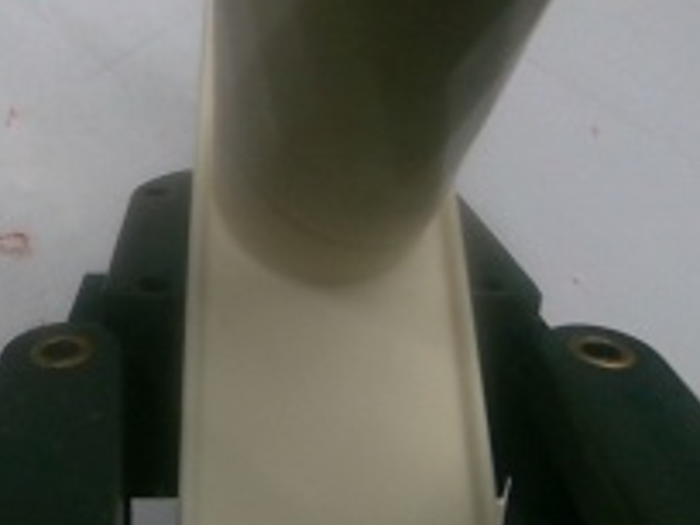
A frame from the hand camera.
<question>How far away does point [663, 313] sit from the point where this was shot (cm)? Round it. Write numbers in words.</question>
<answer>twenty-five centimetres</answer>
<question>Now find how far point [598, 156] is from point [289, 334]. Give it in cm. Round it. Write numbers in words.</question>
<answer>twenty-two centimetres</answer>
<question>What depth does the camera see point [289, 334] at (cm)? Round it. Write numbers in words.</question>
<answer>eight centimetres</answer>
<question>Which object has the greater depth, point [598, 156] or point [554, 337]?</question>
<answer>point [598, 156]</answer>
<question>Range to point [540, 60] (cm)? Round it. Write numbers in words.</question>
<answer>thirty centimetres</answer>
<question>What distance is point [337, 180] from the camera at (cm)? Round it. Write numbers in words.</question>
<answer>seven centimetres</answer>
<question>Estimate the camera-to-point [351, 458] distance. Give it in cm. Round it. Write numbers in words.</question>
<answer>seven centimetres</answer>
